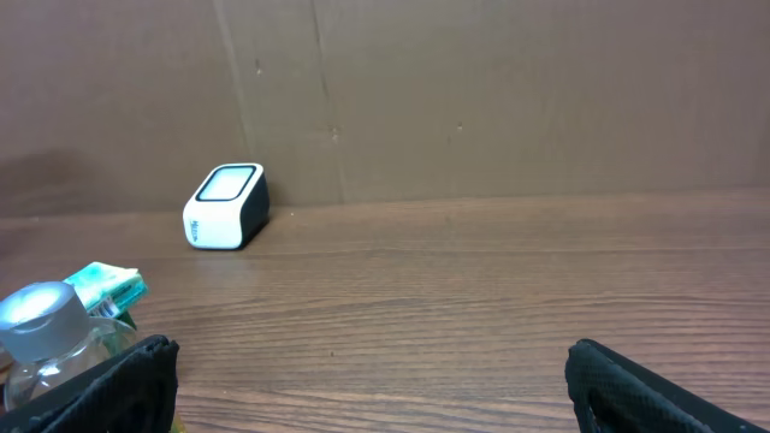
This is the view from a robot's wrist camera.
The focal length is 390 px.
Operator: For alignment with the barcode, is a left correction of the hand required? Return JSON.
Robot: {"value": true}
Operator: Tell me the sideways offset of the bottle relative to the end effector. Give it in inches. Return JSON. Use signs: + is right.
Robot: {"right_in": -5.9}
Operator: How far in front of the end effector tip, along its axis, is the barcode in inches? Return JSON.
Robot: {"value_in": 5.8}
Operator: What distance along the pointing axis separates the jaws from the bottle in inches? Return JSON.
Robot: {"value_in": 2.5}
